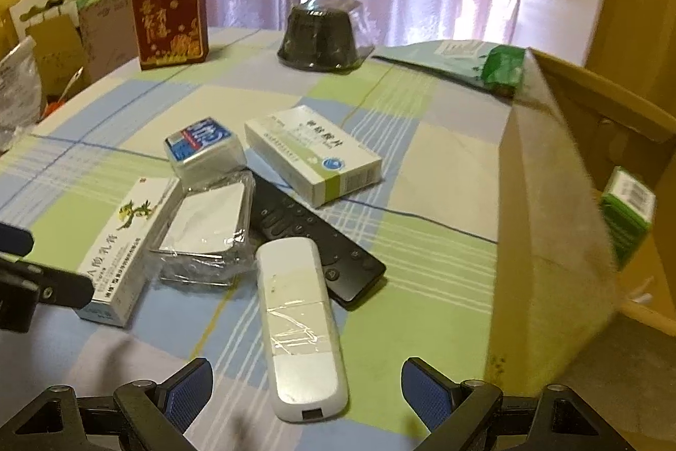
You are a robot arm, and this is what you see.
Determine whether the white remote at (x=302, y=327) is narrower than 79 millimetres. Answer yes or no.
Yes
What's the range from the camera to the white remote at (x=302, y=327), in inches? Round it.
8
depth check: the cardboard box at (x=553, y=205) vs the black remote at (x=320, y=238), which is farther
black remote
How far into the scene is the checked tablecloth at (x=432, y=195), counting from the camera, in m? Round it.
0.31
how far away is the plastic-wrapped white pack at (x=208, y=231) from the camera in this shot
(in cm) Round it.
23
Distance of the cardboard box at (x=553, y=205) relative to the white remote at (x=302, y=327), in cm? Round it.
15
